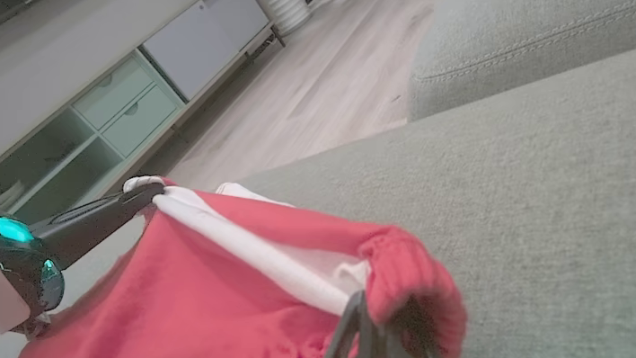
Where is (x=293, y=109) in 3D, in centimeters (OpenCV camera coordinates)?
(-9.3, -27.1, 190.4)

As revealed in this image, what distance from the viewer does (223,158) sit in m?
1.94

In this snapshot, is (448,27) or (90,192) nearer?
(448,27)

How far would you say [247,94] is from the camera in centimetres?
261.4

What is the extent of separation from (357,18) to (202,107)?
3.438 feet

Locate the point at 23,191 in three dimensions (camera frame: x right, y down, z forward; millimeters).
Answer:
(-1145, 58, 1900)

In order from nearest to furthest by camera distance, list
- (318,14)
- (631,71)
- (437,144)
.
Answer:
(631,71) < (437,144) < (318,14)

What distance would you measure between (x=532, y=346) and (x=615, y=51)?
0.31 m

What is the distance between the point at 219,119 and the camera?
2547mm

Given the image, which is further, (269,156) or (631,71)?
(269,156)

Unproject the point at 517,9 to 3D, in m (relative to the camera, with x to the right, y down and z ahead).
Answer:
(0.173, -0.146, 0.398)

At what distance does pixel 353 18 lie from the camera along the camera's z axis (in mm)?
2576

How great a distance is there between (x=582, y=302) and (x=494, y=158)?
3.64 inches

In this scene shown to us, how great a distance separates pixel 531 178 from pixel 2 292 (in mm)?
268

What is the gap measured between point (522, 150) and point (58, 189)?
213.2 cm

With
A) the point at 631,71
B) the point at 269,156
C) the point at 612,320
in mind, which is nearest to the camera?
the point at 612,320

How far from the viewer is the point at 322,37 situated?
8.583 feet

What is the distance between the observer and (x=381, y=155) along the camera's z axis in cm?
27.0

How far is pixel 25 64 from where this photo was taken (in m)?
2.28

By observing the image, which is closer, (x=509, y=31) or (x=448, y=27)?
(x=509, y=31)

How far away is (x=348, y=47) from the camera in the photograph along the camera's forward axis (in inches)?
84.26

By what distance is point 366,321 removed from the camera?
8.8 cm

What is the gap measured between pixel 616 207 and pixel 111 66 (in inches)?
90.93
